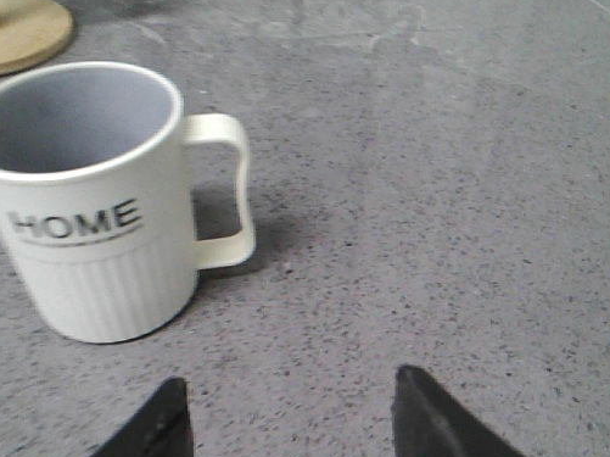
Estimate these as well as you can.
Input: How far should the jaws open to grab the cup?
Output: 0.10 metres
